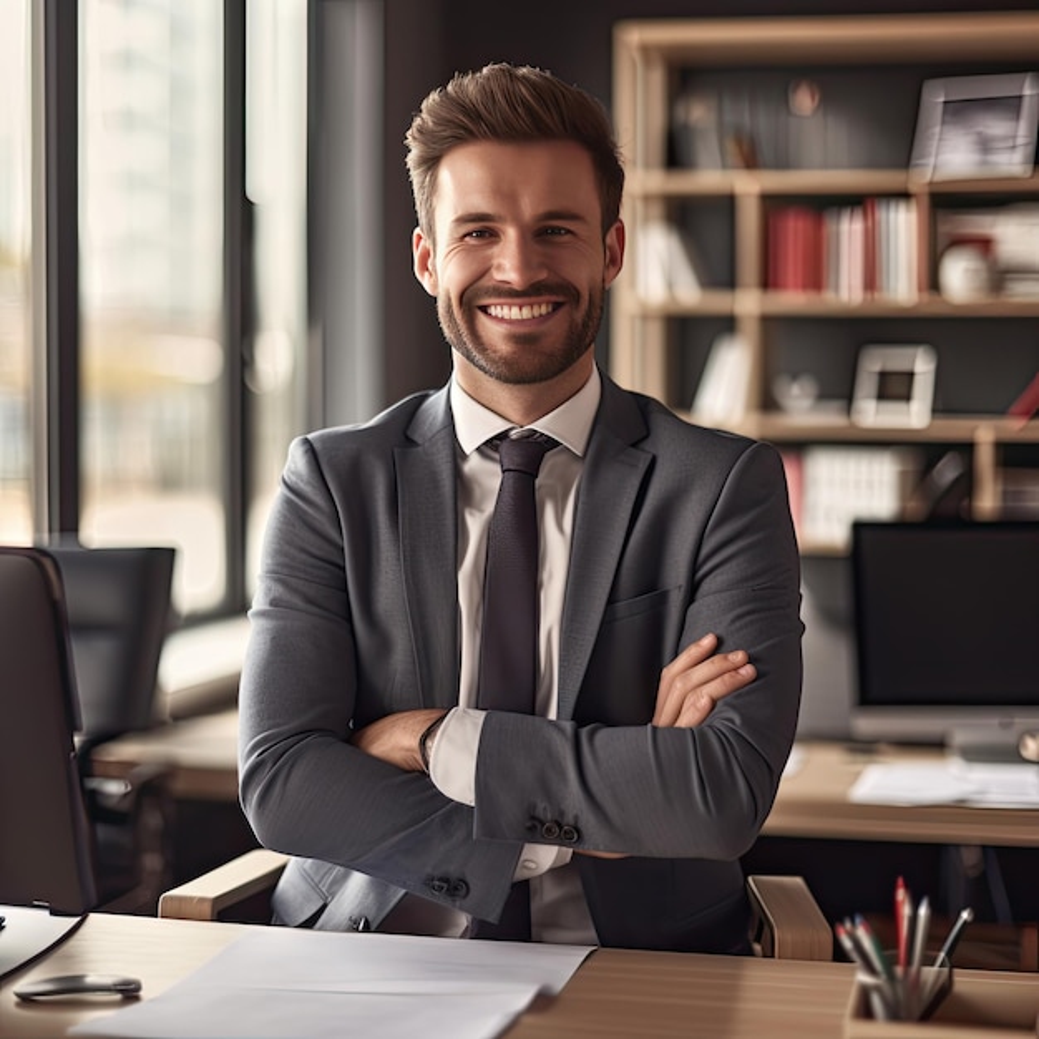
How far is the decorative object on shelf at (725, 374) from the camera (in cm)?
482.8
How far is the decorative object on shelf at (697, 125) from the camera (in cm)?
484.4
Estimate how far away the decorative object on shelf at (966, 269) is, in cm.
462.9
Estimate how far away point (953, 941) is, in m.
1.29
